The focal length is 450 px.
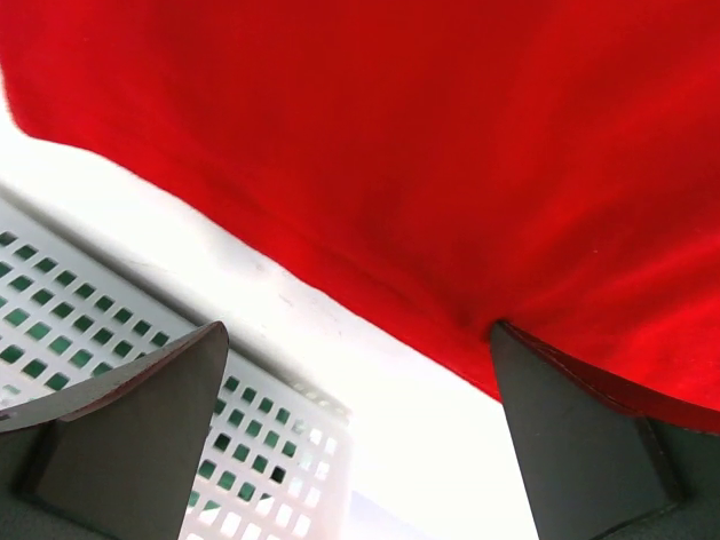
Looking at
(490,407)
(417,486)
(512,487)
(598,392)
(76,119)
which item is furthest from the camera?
(417,486)

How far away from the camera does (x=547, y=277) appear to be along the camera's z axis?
0.415 feet

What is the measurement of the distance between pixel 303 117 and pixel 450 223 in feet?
0.160

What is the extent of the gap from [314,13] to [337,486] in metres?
0.212

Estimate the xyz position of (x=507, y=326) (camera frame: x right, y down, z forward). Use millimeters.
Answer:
(45, 17, 135)

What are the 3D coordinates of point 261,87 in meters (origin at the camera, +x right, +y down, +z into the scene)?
(-0.025, -0.047, 0.115)

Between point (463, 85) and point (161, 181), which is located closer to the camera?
point (463, 85)

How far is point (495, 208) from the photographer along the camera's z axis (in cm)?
11.7

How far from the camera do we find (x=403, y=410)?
239mm

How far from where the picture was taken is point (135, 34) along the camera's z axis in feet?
0.380

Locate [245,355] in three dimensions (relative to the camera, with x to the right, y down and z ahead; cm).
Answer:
(-6.9, 5.1, 26.9)

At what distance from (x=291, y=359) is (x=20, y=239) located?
145mm

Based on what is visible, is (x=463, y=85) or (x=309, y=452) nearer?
(x=463, y=85)

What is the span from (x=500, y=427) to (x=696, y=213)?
14.1 cm

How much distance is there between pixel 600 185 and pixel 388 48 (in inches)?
2.22

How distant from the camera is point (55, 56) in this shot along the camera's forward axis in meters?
0.132

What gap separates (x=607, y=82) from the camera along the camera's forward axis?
8.4 centimetres

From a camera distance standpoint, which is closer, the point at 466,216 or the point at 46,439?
the point at 46,439

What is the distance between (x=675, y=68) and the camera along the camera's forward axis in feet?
0.256

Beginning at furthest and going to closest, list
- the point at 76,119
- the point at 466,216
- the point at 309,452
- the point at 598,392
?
1. the point at 309,452
2. the point at 76,119
3. the point at 466,216
4. the point at 598,392

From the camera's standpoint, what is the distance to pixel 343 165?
0.409 feet

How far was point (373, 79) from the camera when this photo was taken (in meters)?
0.102

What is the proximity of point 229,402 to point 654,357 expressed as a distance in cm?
18.3
